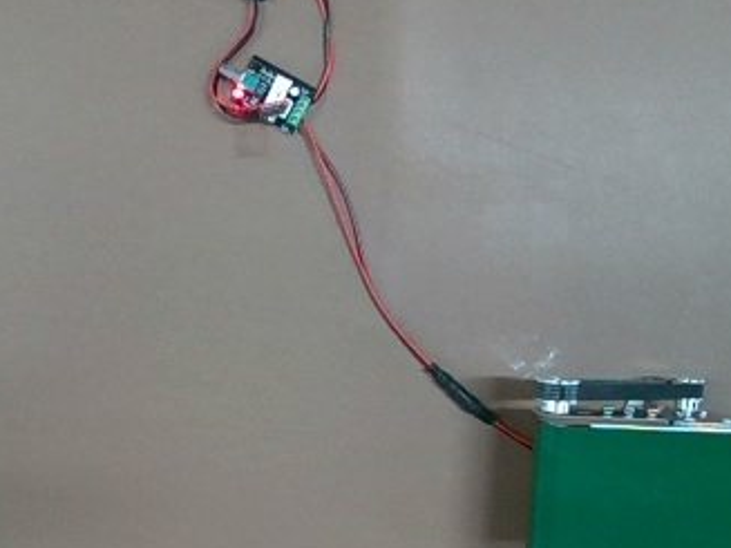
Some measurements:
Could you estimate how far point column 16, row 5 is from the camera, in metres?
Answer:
about 0.561 meters
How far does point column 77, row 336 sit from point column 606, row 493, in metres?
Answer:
about 0.363 meters
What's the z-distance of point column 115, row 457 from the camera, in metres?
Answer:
about 0.583 meters
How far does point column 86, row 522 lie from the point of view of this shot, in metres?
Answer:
about 0.580 meters
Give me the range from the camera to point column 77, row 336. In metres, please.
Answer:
about 0.576 meters
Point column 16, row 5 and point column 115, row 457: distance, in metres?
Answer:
about 0.315 meters
